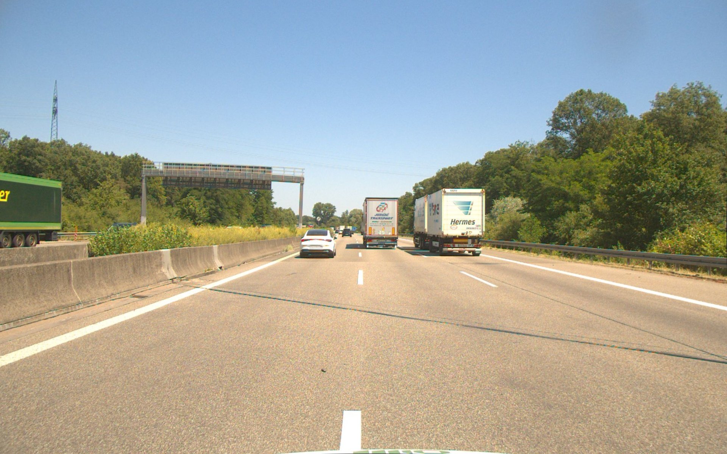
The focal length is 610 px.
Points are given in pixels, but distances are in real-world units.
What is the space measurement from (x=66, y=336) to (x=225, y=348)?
2457 mm

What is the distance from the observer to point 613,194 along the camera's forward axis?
1409 inches

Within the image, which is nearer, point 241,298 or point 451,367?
point 451,367

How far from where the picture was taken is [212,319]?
1012cm

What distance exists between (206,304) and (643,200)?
28850mm

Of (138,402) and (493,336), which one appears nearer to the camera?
(138,402)

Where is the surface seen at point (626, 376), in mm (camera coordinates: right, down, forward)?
(2678, 1523, 6373)

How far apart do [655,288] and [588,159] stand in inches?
1379

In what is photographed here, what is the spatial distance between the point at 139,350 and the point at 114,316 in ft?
10.7

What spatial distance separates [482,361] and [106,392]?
13.1 feet

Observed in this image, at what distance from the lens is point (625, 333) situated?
356 inches

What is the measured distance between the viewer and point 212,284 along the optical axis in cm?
1610

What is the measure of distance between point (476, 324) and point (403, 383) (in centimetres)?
405

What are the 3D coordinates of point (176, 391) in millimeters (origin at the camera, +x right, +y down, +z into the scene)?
(-1778, 1476, 5634)

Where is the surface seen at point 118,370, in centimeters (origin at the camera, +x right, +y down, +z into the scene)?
(-263, 147, 640)

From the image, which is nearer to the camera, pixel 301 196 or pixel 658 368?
pixel 658 368

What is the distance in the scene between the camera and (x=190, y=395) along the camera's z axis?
5.55 metres

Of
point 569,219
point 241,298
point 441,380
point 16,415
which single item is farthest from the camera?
point 569,219

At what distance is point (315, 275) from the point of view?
63.4 ft

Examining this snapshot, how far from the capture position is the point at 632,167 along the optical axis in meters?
34.9

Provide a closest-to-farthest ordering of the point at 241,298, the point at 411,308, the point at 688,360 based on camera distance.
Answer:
the point at 688,360, the point at 411,308, the point at 241,298

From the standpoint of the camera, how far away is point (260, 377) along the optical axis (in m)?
6.15

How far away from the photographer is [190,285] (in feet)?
52.1
